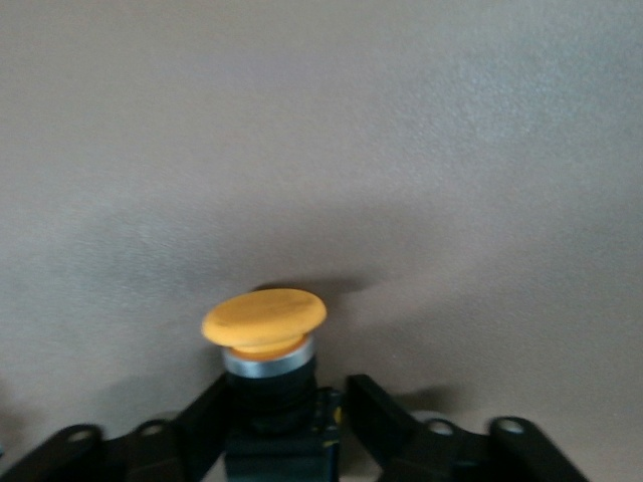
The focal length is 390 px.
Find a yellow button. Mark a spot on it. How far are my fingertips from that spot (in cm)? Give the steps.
Where the fingertips would meet: at (298, 384), depth ≈ 16.4 cm
Yellow button: at (264, 323), depth ≈ 11.8 cm
Ahead = object depth − fingertip depth = 11.8 − 16.4 = -4.6 cm
Right of the fingertips ≈ -0.7 cm
Down from the fingertips ≈ -3.5 cm
Total distance = √(ahead² + right² + down²) = √((-4.6)² + (-0.7)² + (-3.5)²) = 5.8 cm
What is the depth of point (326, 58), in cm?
13.1
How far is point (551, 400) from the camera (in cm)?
14.0
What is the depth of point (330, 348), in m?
0.14
